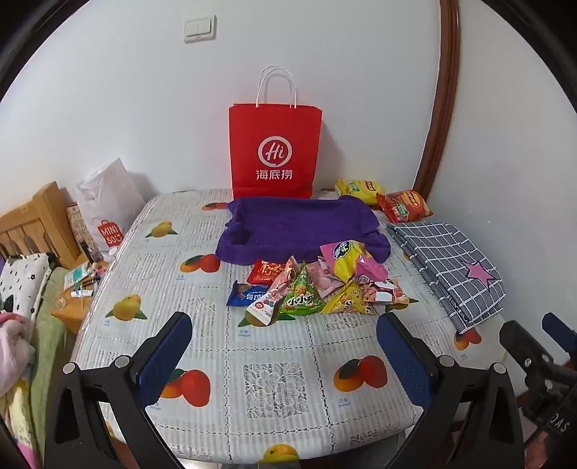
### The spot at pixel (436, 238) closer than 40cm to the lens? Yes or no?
no

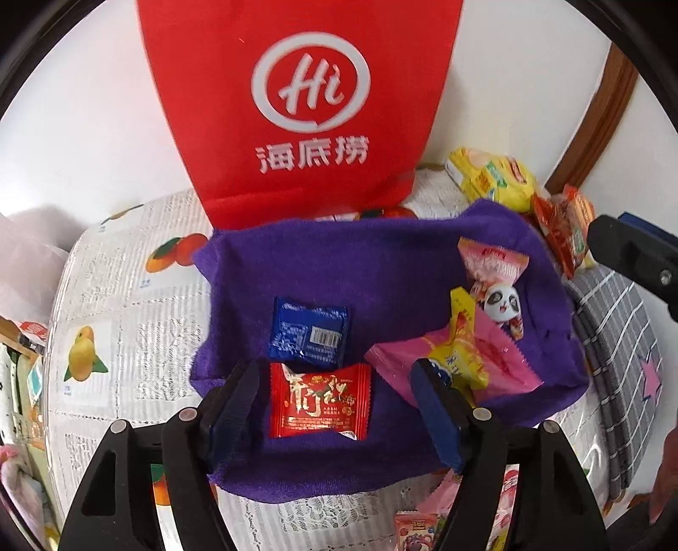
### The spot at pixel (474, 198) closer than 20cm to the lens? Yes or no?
no

